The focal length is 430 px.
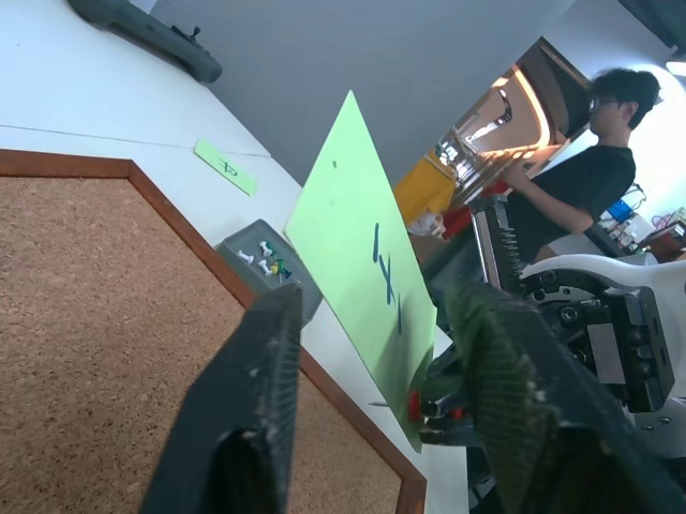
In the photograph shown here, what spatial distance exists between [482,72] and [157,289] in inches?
34.29

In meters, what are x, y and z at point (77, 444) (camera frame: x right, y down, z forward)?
(-0.089, 0.062, 0.140)

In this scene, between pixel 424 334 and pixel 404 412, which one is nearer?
pixel 404 412

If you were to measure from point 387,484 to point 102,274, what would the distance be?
195 mm

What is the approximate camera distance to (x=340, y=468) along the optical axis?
226 mm

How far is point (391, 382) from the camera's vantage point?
110 mm

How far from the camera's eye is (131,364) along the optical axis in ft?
0.581

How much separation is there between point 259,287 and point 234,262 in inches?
1.07

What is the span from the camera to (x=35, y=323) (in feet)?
0.522

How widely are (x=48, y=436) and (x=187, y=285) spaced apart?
0.117 m

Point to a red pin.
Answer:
(415, 405)

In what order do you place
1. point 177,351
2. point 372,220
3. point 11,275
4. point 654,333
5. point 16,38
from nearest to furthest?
point 372,220, point 654,333, point 11,275, point 177,351, point 16,38

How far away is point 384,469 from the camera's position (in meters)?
0.254

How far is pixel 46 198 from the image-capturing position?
210mm

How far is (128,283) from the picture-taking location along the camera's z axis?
210 mm

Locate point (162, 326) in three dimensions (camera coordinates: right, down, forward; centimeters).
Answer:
(-8.8, 3.3, 20.6)

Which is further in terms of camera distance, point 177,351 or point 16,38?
point 16,38

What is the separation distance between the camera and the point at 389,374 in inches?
4.30
